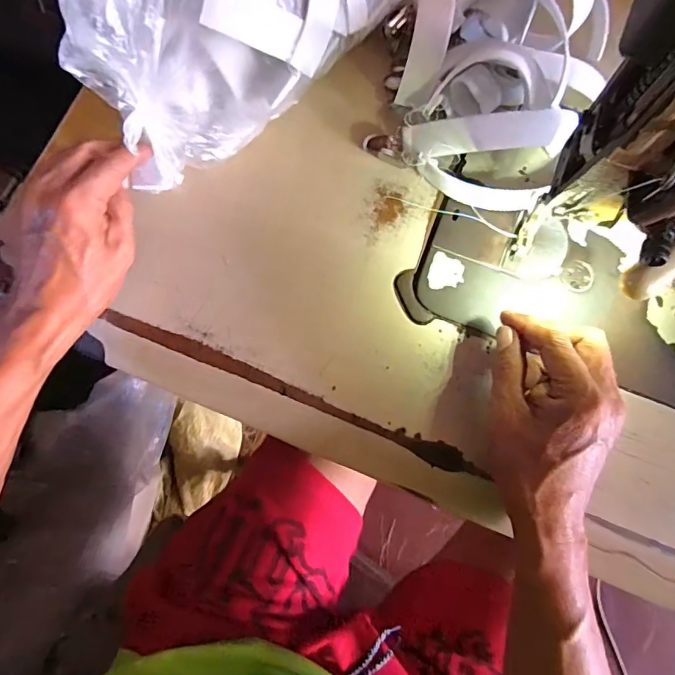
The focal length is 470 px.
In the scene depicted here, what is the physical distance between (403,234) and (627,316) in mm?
179

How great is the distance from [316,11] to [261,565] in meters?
0.431

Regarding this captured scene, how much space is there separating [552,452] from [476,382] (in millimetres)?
76

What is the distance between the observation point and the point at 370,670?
40.9 centimetres

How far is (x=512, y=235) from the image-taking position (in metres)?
0.365

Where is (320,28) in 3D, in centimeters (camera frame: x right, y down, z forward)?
(-1.1, -20.5, 31.1)

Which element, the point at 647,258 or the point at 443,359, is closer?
the point at 647,258

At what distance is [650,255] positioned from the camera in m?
0.237

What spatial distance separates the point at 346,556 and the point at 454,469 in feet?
0.662

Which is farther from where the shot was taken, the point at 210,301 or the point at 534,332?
the point at 210,301

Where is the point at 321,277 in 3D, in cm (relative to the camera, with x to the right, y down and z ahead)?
(-1.2, -4.5, 35.6)

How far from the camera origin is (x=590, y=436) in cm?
26.8

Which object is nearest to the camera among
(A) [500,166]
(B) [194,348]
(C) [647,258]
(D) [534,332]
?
(C) [647,258]

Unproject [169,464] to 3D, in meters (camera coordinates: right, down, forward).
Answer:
(-0.336, 0.254, 0.950)

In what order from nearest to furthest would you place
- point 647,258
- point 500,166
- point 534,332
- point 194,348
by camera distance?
point 647,258, point 534,332, point 194,348, point 500,166

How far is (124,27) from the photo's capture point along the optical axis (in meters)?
0.257

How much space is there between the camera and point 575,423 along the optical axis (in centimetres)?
26.7

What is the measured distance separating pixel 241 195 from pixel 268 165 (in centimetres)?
3.1

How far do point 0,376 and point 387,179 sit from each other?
0.985 ft

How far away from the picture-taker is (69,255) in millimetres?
278

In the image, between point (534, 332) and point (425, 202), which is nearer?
point (534, 332)

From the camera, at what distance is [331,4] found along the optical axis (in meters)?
0.312

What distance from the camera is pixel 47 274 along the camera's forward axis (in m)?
0.282
